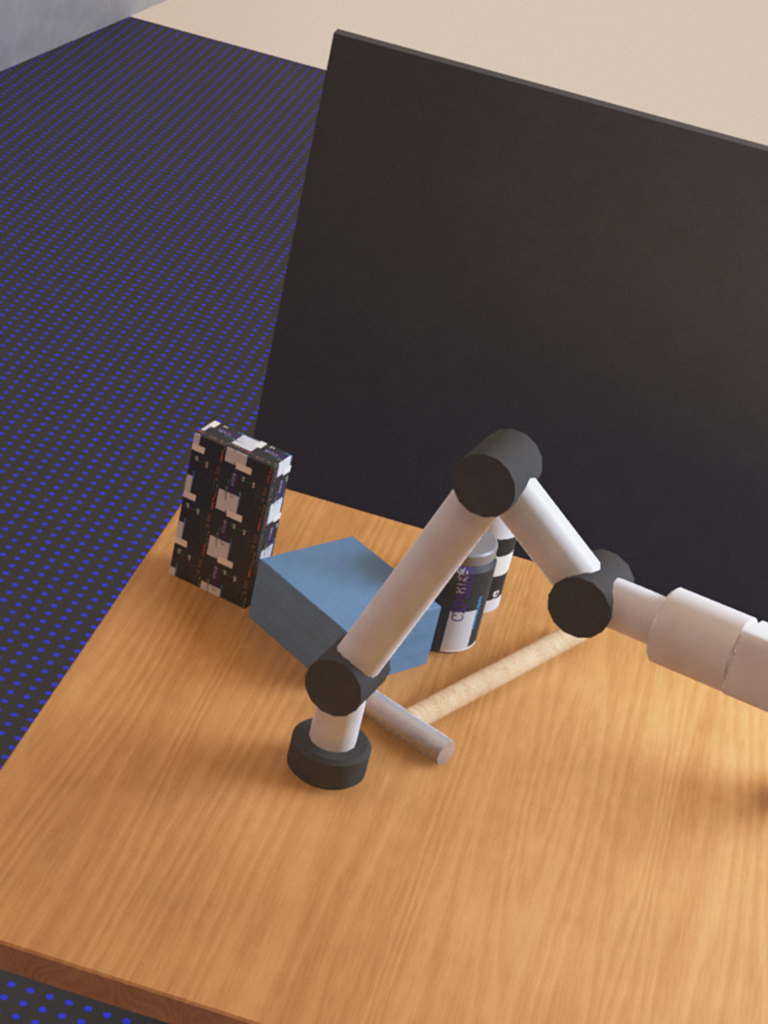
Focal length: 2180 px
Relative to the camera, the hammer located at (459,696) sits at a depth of 218 cm.
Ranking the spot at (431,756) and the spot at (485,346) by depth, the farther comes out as the spot at (485,346).
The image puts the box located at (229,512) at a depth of 224 cm.
